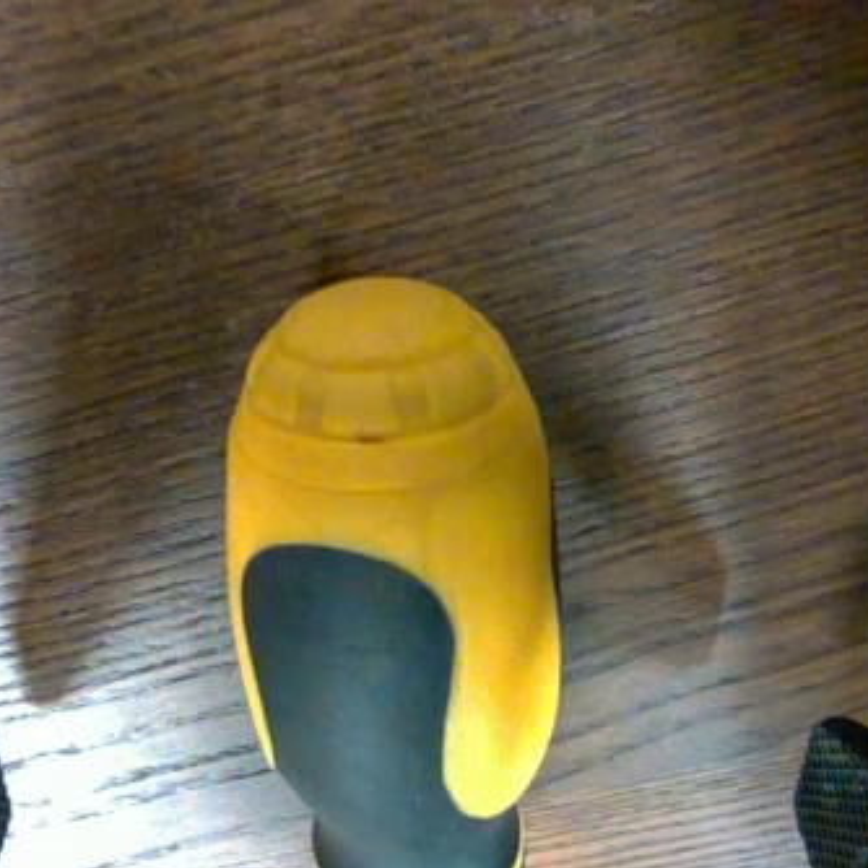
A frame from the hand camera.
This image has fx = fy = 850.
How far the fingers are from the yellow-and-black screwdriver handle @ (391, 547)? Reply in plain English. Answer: The distance separating the yellow-and-black screwdriver handle @ (391, 547) from the fingertips is 4.4 centimeters.
